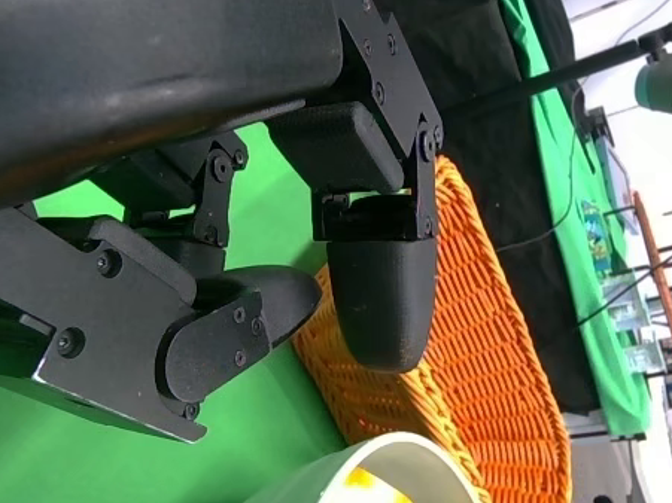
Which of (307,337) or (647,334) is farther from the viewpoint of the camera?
(647,334)

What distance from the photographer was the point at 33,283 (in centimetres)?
7.5

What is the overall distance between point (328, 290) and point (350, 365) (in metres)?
0.043

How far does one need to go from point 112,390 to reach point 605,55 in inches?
32.35

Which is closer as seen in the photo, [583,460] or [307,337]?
[307,337]

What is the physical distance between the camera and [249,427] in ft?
0.972

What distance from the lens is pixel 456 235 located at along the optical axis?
440 mm

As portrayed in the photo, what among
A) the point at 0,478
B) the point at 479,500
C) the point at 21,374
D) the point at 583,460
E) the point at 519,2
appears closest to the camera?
the point at 21,374

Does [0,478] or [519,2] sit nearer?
[0,478]

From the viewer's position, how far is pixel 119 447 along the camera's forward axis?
23.0 centimetres

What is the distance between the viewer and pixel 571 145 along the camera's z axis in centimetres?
100.7

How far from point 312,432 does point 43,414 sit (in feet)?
0.539

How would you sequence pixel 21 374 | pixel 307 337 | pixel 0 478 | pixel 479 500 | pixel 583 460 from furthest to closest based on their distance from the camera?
1. pixel 583 460
2. pixel 307 337
3. pixel 479 500
4. pixel 0 478
5. pixel 21 374

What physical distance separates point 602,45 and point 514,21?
1.281m

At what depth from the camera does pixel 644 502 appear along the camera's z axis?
1161mm

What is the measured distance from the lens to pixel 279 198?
37.5 cm

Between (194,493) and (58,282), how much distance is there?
0.205m

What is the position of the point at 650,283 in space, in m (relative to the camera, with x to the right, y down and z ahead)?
(0.609, 0.062, 1.111)

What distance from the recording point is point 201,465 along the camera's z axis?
263 mm

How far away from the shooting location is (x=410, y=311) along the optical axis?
0.132 m

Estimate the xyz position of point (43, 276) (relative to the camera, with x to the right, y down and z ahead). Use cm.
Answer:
(-3.8, 0.3, 7.7)

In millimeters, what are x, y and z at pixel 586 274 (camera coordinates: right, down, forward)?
(408, 38, 941)

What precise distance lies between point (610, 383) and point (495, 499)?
649 mm
